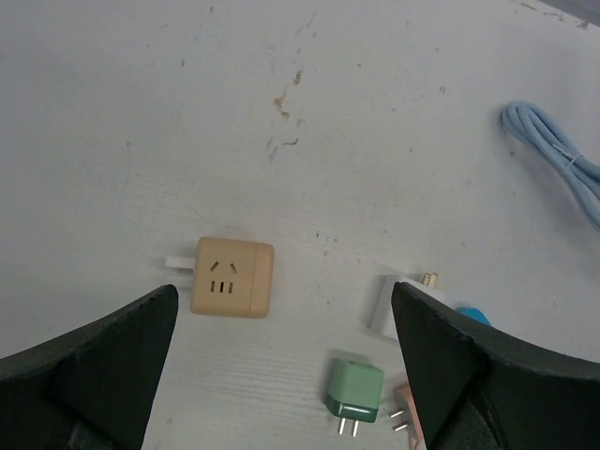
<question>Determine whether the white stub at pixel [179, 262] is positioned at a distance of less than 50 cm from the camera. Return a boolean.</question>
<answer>True</answer>
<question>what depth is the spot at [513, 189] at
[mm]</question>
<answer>404 mm.</answer>
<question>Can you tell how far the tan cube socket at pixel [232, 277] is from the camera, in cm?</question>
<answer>26.5 cm.</answer>
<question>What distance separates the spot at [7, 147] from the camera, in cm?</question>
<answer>28.8 cm.</answer>
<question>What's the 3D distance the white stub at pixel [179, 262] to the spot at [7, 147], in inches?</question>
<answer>6.6 in.</answer>
